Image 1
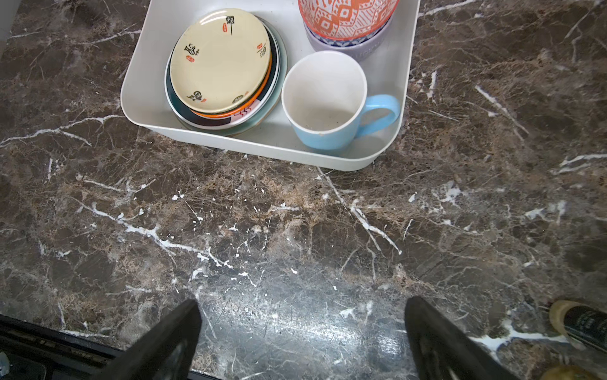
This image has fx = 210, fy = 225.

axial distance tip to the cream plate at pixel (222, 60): 12.2 in
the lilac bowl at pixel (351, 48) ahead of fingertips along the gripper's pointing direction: 9.2 in
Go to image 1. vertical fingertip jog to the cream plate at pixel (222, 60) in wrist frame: 4.0 in up
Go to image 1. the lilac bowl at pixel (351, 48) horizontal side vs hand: right
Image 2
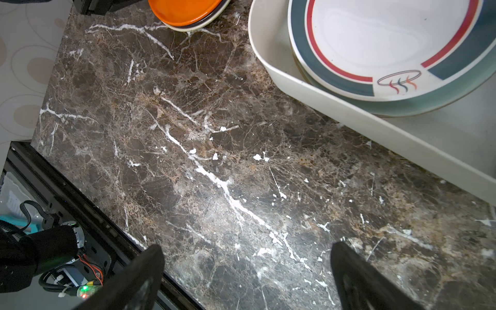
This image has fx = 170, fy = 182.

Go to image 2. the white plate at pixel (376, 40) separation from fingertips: 8.6 in
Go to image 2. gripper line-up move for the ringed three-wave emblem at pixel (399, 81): 5.6 in to the right / 2.8 in up
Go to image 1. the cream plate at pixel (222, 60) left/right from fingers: 4.8 in to the left
